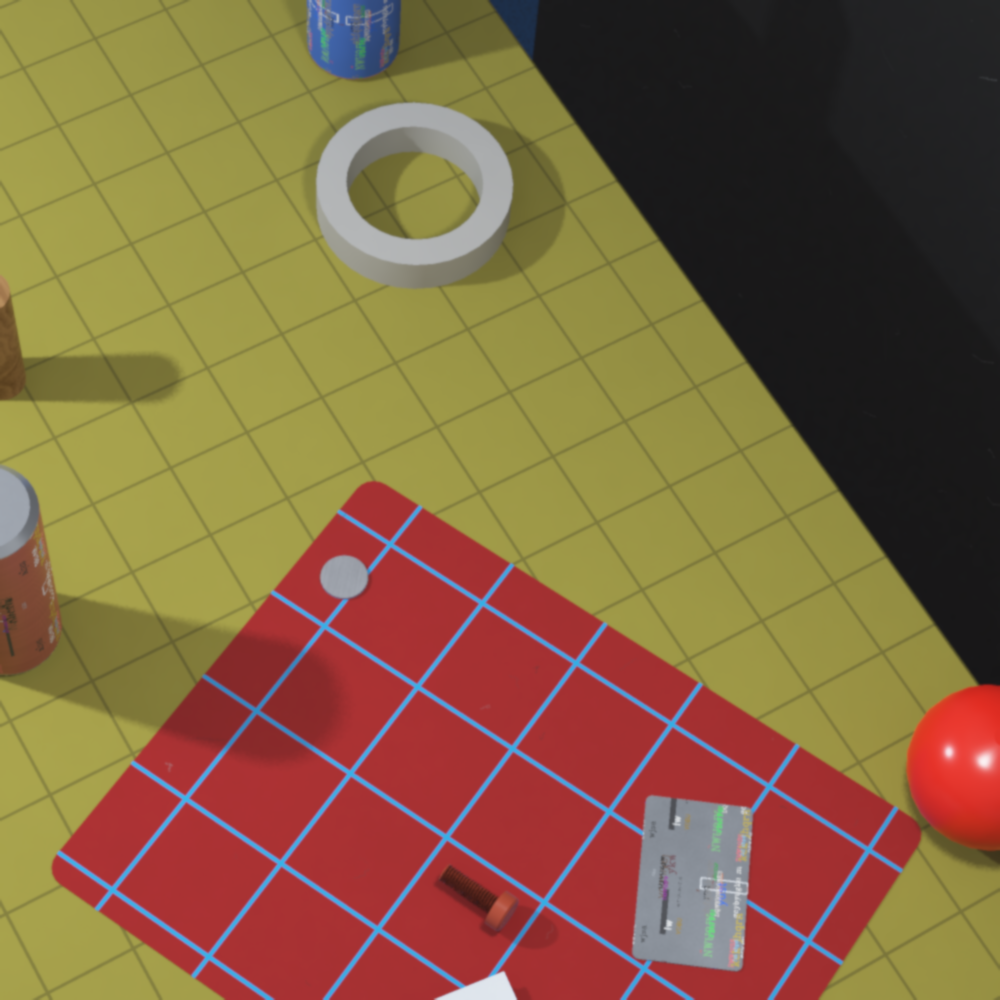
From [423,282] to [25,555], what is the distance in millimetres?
320

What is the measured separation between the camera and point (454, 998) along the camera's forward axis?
1297 millimetres

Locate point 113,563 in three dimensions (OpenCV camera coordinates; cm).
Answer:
(-20.1, 3.3, 140.7)

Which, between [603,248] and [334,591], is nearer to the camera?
[334,591]

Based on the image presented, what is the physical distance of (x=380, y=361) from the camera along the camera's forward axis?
1.474 m

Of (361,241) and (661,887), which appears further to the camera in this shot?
(361,241)

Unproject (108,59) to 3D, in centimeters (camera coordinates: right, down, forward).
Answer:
(-22.5, -25.4, 155.9)

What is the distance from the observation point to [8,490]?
127.2 centimetres

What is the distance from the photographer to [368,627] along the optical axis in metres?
1.397

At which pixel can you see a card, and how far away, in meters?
(693, 883), 1.340 meters

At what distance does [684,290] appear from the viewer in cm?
150.7

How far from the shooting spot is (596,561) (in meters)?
1.424

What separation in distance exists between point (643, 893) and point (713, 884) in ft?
0.116

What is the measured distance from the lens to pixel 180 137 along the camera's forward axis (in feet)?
5.041

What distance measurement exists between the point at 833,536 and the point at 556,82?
80.9cm

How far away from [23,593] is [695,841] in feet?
1.158

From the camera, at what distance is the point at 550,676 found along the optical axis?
1.390 metres
